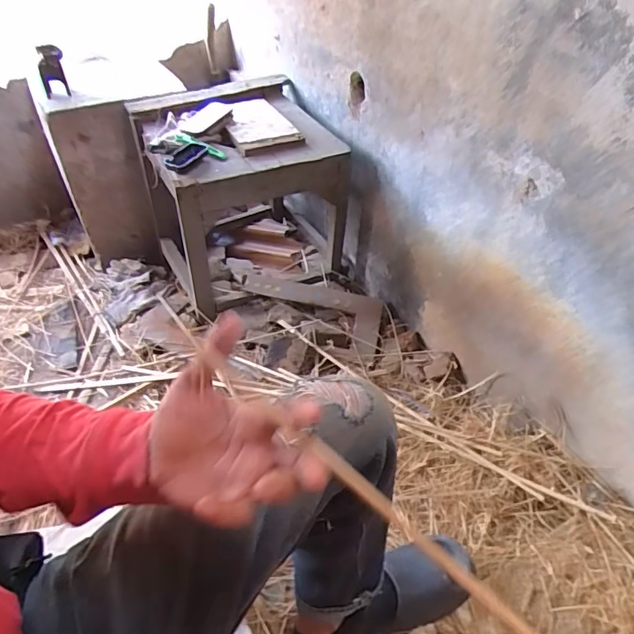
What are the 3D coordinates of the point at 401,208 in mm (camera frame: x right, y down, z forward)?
(197, -253, 1147)

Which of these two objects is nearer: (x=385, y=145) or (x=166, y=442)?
(x=166, y=442)

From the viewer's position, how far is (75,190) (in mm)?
1445

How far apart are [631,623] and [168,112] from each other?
4.818 ft

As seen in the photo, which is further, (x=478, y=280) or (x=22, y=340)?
(x=22, y=340)

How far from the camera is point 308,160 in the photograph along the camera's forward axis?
3.744 ft

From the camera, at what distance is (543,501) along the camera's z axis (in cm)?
92.9

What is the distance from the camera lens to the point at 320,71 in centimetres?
128.8

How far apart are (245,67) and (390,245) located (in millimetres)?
980

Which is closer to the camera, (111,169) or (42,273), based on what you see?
(111,169)

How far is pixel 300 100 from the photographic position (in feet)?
4.57

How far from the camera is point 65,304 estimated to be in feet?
4.48

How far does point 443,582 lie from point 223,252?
118.1cm

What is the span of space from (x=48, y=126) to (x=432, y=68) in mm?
984

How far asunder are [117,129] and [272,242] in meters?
0.56

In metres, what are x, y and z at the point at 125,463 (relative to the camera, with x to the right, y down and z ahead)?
(-0.152, 0.117, 0.390)

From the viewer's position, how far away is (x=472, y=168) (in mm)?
914

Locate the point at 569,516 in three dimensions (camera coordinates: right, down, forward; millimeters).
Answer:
(465, 367, 906)

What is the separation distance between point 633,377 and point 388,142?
679 mm

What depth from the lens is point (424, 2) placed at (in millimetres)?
882

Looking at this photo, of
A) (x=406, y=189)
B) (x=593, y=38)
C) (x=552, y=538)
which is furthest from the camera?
(x=406, y=189)

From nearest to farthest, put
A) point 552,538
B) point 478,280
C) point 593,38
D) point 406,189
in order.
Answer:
point 593,38
point 552,538
point 478,280
point 406,189

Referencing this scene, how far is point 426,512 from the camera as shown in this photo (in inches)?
37.11
